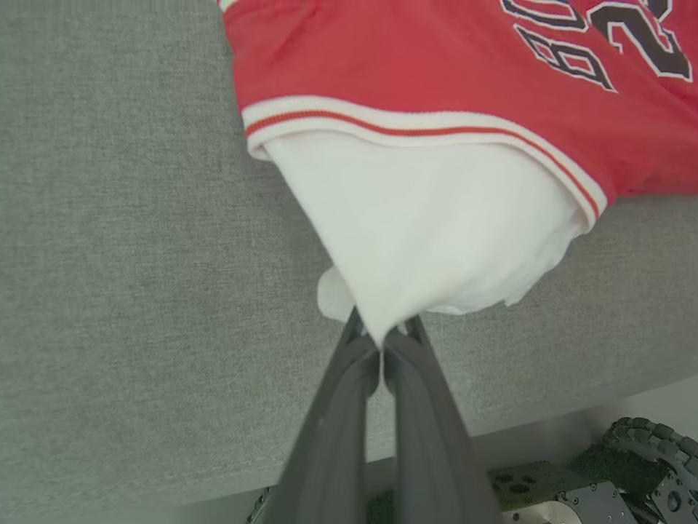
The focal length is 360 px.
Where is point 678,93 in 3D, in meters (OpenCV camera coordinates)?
(0.203, -0.104, 0.195)

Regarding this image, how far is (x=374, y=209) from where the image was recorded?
11.3cm

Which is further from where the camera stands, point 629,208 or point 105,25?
point 629,208

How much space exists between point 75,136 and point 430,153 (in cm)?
13.8

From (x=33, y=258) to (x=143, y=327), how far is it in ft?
0.157

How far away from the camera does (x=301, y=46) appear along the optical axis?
0.140m

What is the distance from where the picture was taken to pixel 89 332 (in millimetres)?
146

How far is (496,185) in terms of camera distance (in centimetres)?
12.2

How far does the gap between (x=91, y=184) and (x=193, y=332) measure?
0.071m

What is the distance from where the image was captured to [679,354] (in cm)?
21.0

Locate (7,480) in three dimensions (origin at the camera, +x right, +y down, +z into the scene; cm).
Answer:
(-13.5, 8.7, 14.4)

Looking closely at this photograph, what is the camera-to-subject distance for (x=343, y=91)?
0.129m

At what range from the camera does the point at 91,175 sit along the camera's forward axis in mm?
145

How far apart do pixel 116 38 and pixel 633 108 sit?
25.4 cm

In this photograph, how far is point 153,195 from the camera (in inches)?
5.85

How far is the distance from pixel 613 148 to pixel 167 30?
206 mm

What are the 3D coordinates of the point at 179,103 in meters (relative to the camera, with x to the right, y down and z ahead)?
(-0.070, -0.066, 0.151)

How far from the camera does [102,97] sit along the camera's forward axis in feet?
0.479

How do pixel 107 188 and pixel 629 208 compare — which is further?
pixel 629 208

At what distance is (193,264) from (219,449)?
0.261 ft

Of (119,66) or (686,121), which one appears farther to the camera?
(686,121)
